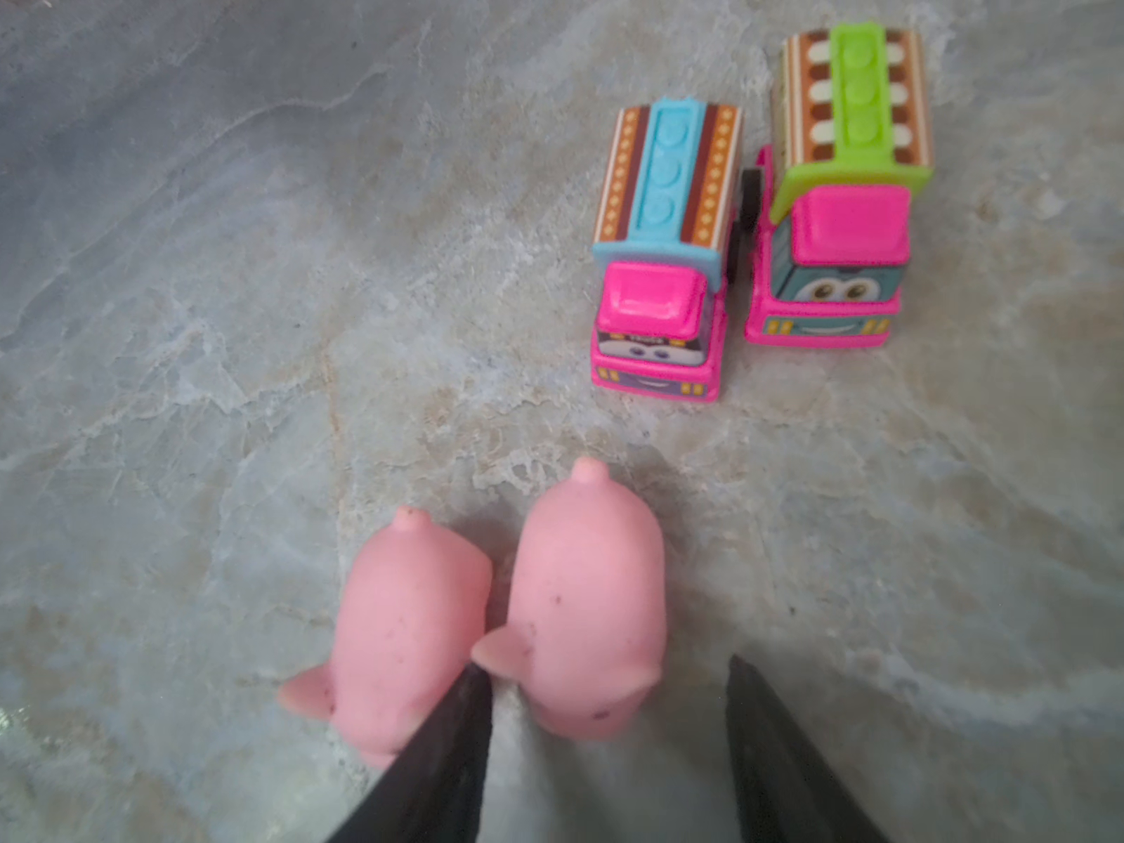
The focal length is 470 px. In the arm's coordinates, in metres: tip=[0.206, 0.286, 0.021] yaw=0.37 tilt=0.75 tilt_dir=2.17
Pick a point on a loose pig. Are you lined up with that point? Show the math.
Loose pig: at (414, 627)
Spot straight below the gripper: (602, 690)
Offset right in the picture ≈ -0.033 m
Offset up in the picture ≈ 0.012 m
Picture right, in the arm's axes = (cos(yaw), sin(yaw)) = (cos(0.37), sin(0.37)) = (0.932, 0.362)
Picture up, in the arm's axes = (-sin(yaw), cos(yaw)) = (-0.362, 0.932)
Move = offset right × picture right + offset up × picture up = -0.033 × (0.932, 0.362) + 0.012 × (-0.362, 0.932) = (-0.035, -0.001) m
Target = tip + move = (0.206, 0.286) + (-0.035, -0.001) = (0.171, 0.285) m
Length of the move = √((-0.035)² + (-0.001)²) = 0.035 m
Lined up (within 0.02 m)? 0.035 ≥ 0.02, so no
